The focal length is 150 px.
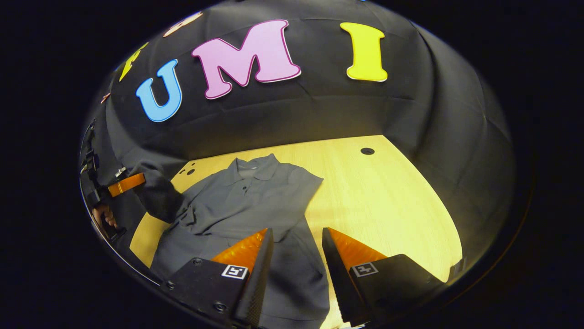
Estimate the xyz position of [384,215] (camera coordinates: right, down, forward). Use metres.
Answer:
(0.206, 0.120, 0.265)

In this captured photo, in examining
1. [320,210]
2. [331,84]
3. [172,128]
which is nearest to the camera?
[320,210]

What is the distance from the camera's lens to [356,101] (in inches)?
18.28

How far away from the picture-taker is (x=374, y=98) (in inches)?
17.36

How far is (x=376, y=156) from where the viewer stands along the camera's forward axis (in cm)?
46.0

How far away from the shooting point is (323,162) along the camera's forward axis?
49.8 centimetres

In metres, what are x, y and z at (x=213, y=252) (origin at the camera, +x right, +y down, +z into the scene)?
(-0.184, 0.220, 0.251)

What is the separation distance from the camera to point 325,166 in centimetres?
47.7

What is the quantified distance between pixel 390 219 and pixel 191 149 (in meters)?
0.878

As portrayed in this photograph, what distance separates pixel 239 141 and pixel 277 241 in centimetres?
51.6

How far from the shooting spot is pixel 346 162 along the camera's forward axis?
471 millimetres

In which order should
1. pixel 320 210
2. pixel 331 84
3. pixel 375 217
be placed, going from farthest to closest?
pixel 331 84, pixel 320 210, pixel 375 217

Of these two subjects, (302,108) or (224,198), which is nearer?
(224,198)

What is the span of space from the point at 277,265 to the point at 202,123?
2.061 feet

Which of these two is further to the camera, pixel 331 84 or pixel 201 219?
pixel 331 84

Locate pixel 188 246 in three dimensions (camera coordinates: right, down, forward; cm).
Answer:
(-28.2, 23.9, 26.3)

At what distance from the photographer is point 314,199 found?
0.361m

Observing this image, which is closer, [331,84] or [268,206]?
[268,206]

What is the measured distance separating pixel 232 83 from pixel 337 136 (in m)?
0.494

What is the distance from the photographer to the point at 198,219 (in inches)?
13.44

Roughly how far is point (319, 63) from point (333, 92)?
134 millimetres

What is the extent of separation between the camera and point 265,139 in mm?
619

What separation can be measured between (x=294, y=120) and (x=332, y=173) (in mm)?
279
